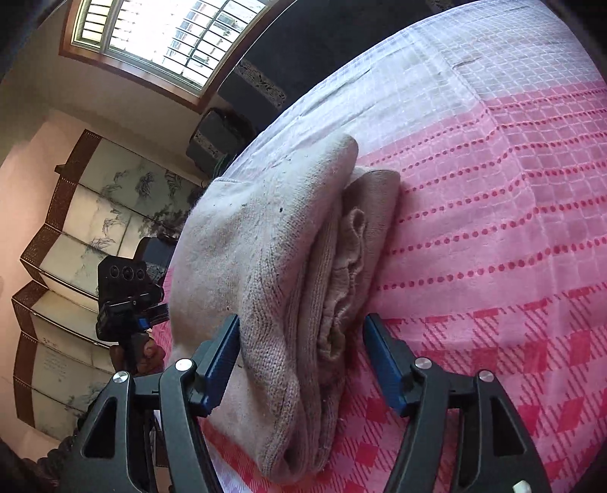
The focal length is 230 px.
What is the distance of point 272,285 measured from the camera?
0.353 ft

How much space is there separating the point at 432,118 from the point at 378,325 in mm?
160

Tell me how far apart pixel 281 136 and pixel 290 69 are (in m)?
0.935

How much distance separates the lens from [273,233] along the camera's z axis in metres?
0.119

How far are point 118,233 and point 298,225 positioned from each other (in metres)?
2.378

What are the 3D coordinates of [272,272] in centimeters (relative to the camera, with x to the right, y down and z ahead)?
(-1.4, 0.7, 10.9)

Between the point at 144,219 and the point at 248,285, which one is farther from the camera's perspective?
the point at 144,219

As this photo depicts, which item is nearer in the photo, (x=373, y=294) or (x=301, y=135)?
(x=373, y=294)

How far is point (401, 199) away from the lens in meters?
0.137

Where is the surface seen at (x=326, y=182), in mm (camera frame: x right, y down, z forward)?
(13, -41, 123)

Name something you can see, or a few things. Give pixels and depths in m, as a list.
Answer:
- bedspread (493, 235): 0.085 m
- folded sweater (288, 288): 0.109 m

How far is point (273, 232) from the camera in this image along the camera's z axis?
0.393 feet

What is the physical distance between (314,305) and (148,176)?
240.0 centimetres

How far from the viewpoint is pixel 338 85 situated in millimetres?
298

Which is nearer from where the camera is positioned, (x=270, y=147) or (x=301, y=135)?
(x=301, y=135)

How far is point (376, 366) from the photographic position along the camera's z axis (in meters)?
0.092

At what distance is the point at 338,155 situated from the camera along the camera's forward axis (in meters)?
0.130

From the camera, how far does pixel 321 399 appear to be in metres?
0.110
